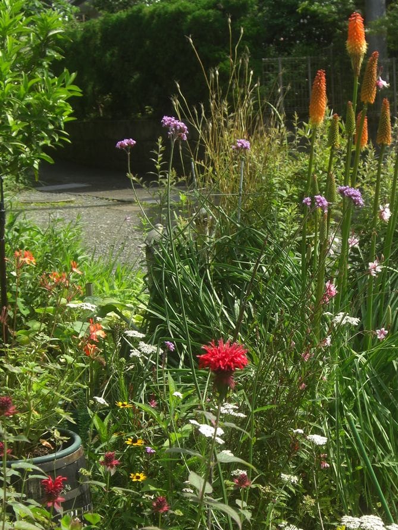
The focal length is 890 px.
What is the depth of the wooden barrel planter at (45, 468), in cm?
263.1
